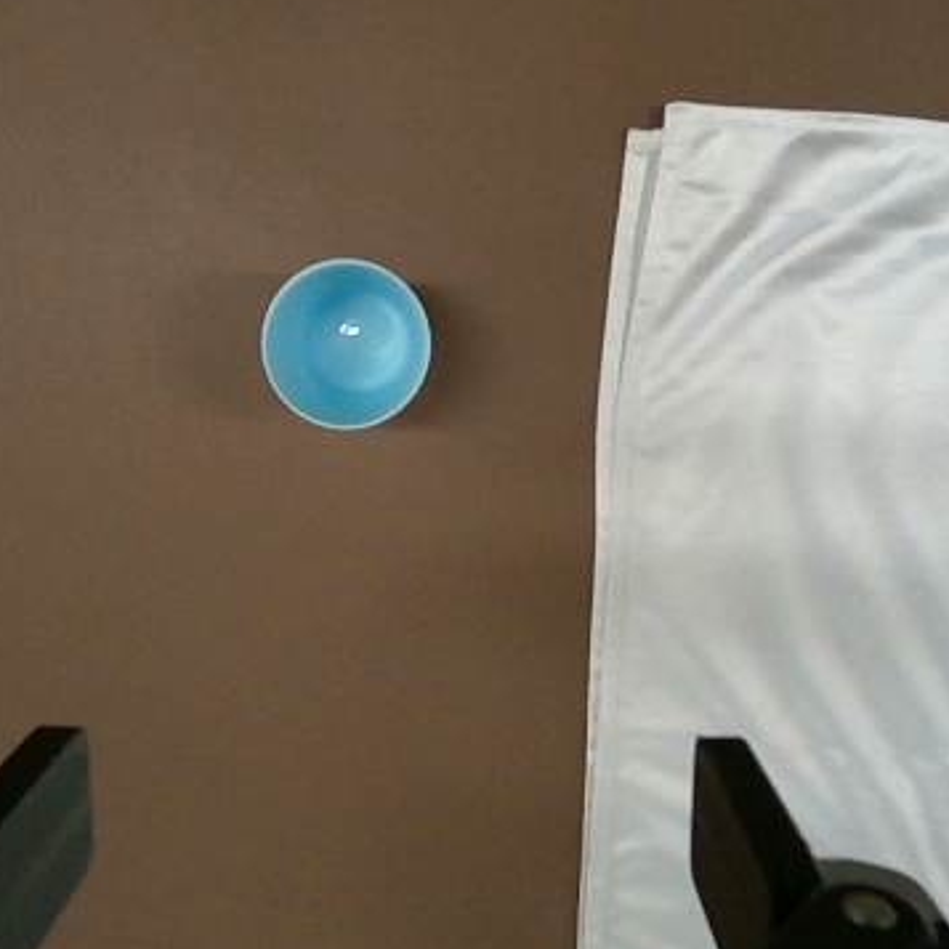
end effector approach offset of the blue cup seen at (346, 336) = 38.1cm.
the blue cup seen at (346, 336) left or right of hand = Left.
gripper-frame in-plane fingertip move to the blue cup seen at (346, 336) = Left: 4.8cm and up: 5.9cm.
